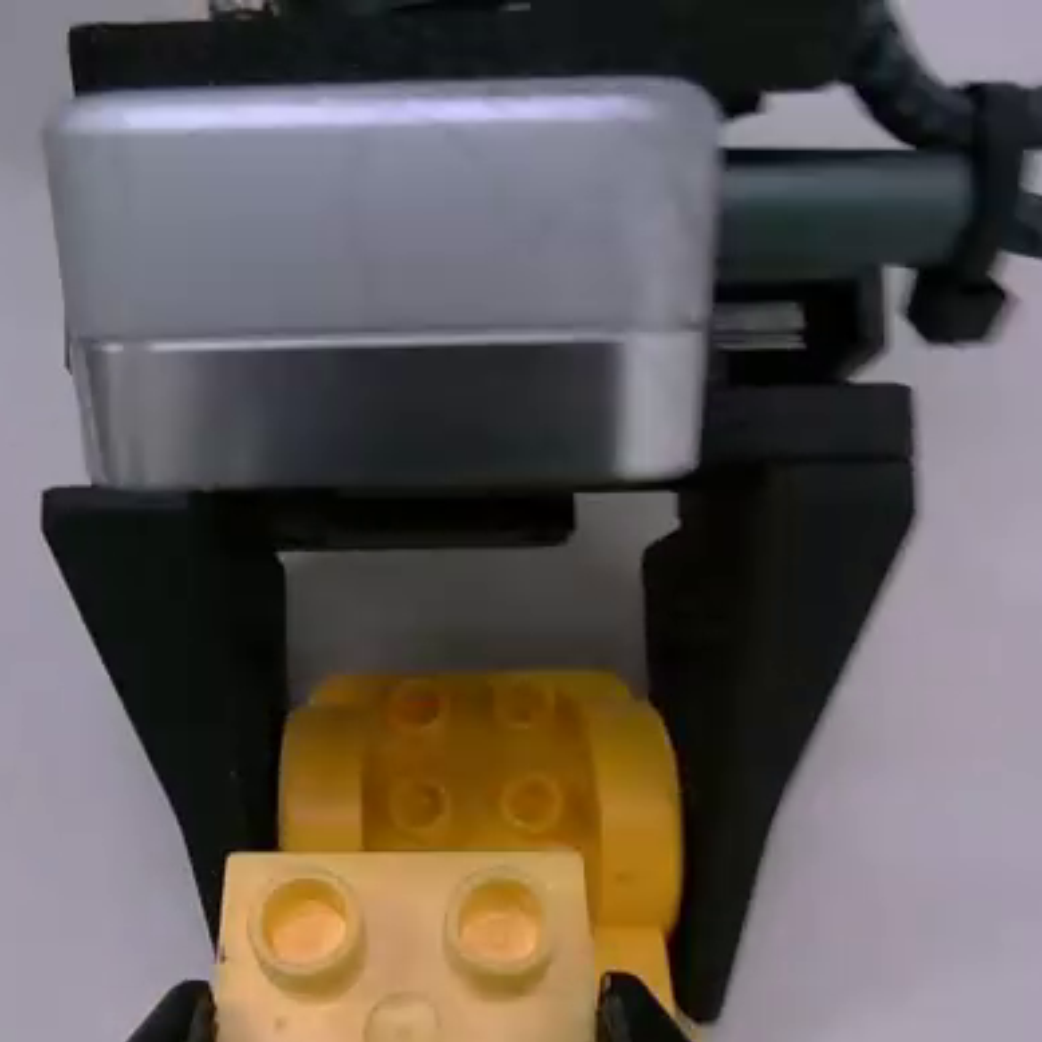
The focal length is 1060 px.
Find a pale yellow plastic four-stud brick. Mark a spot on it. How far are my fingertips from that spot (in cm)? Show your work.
Where the fingertips would meet: pixel (412, 1040), depth ≈ 9.5 cm
Pale yellow plastic four-stud brick: pixel (518, 762), depth ≈ 15.1 cm
Ahead = object depth − fingertip depth = 15.1 − 9.5 = 5.6 cm
Right of the fingertips ≈ 1.5 cm
Down from the fingertips ≈ -2.0 cm
Straight-line distance = √(ahead² + right² + down²) = √(5.6² + 1.5² + (-2.0)²) = 6.1 cm
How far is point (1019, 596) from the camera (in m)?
0.196
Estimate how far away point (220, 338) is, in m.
0.080
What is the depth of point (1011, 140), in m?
0.110
